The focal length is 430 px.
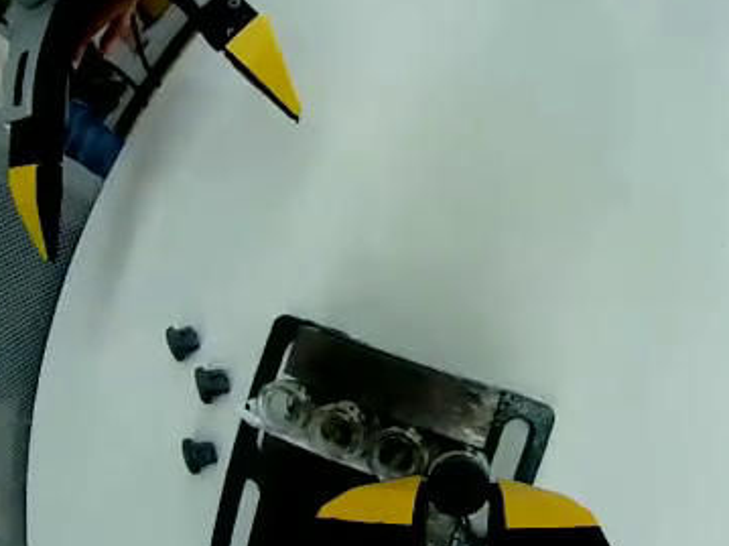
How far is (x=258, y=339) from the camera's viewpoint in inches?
8.38

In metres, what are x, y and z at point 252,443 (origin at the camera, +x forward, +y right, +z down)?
(0.196, -0.058, 0.082)

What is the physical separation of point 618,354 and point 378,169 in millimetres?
152

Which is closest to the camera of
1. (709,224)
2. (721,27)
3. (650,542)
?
(650,542)

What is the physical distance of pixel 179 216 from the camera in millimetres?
245

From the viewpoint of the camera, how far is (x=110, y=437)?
0.724 ft

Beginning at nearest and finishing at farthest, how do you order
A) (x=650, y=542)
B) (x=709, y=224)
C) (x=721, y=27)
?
(x=650, y=542) → (x=709, y=224) → (x=721, y=27)

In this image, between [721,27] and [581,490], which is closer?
[581,490]

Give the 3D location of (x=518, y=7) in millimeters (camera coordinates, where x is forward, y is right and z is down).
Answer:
(236, 95, -181)

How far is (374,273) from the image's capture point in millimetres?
208

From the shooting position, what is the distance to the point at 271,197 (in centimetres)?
23.2

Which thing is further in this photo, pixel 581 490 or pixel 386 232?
pixel 386 232

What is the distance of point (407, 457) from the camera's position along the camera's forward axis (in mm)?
136

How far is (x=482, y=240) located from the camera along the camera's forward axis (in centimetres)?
20.0

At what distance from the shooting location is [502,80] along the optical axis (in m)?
0.222

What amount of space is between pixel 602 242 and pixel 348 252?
0.413ft

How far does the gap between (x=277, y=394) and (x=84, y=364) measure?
0.177 m

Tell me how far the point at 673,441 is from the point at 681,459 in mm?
11

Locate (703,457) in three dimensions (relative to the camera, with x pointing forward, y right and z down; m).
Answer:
(0.146, 0.159, 0.092)

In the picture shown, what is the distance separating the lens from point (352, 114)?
236 mm

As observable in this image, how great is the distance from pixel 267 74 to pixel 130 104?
136.9cm

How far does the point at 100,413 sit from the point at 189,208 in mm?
141
